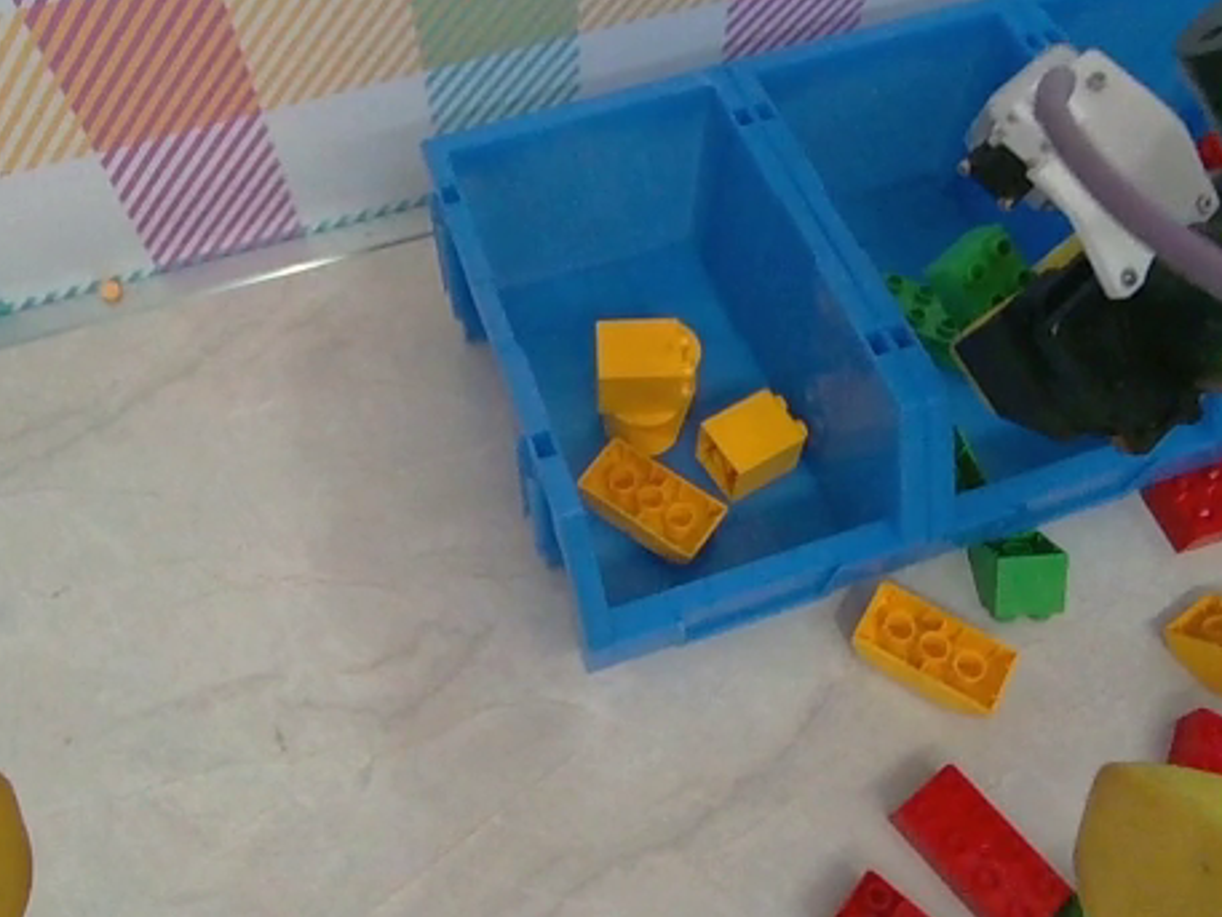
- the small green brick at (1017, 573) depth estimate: 46.2 centimeters
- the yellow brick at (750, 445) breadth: 4.6 centimeters
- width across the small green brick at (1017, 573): 3.8 centimeters
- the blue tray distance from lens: 49.9 centimeters
